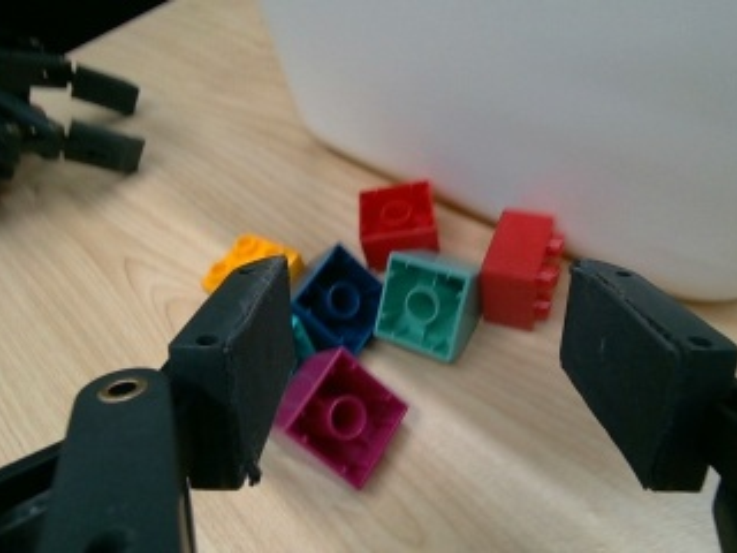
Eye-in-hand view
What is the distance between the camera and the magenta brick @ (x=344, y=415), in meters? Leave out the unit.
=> 0.162
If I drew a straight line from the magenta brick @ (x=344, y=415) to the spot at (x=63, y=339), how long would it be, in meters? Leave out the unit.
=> 0.152
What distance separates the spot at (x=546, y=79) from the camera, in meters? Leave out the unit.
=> 0.144
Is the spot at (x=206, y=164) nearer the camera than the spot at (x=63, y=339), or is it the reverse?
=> spot at (x=63, y=339)
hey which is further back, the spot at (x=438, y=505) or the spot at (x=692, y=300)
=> spot at (x=692, y=300)
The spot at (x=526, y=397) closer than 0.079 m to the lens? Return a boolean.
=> False
